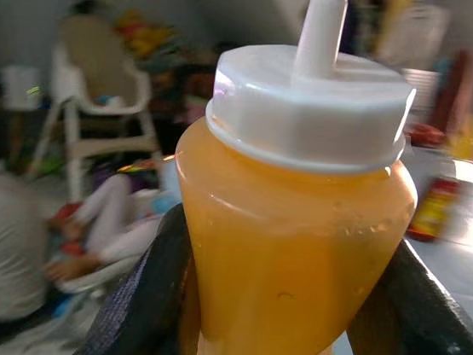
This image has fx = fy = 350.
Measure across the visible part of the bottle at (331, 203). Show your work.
Physical size: about 4.2 cm
Opposite edges: (184, 205), (415, 203)
Apparent size = sqrt((415 - 184)^2 + (205 - 203)^2) = 231 px
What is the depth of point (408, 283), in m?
0.061
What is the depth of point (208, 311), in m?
0.070
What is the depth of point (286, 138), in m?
0.054
